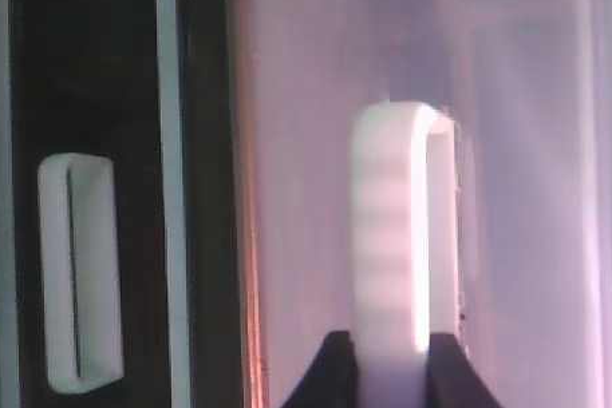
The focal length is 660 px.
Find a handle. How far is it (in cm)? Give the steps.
Pixel: (75, 182)
Edges: (74, 155), (86, 391)
Apparent size = sqrt((86 - 74)^2 + (391 - 155)^2) = 236 px
Physical size ≈ 9.9 cm
Distance from the camera = focal length * physical size / apparent size = 660 * 9.9 / 236 = 27.7 cm
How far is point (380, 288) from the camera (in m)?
0.103
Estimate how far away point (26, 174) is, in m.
0.296
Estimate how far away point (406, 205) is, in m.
0.104
